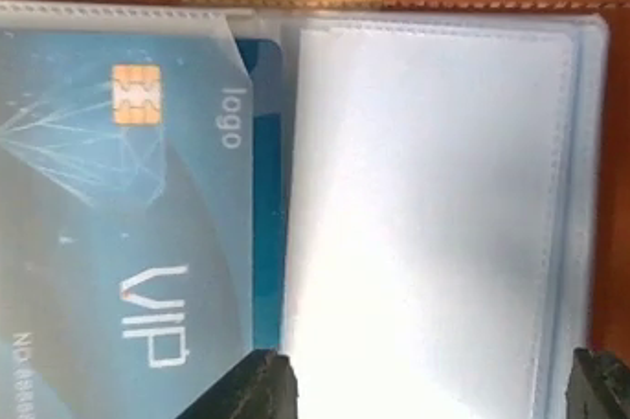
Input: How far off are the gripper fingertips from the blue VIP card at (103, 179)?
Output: Roughly 0.07 m
